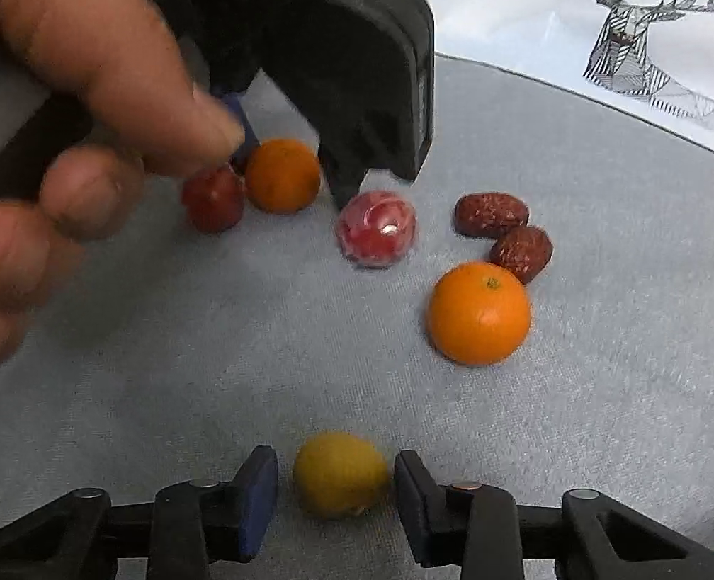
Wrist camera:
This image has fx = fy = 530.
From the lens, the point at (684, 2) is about 0.334 metres away.
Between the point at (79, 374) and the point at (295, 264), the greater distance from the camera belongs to the point at (295, 264).
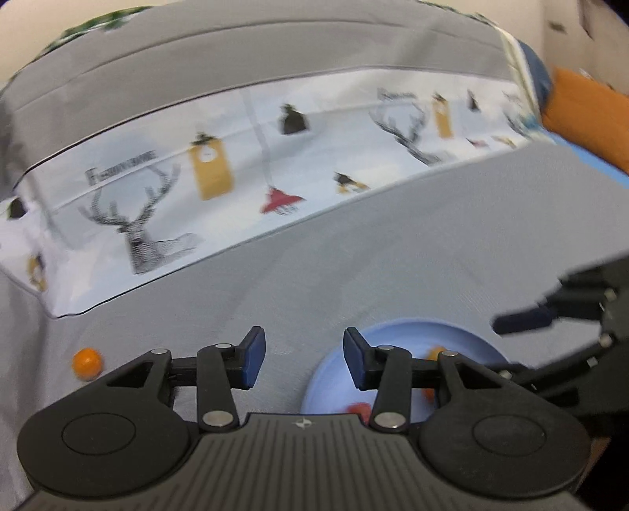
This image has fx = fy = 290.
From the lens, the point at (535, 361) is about 0.231 metres away.
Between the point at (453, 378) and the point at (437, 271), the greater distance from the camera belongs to the point at (437, 271).
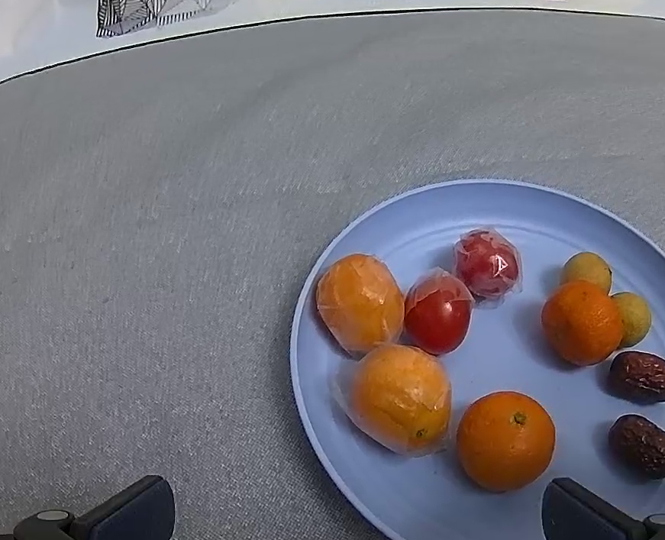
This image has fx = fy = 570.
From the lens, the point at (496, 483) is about 0.192 metres away.
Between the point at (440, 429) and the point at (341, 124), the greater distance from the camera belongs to the point at (341, 124).
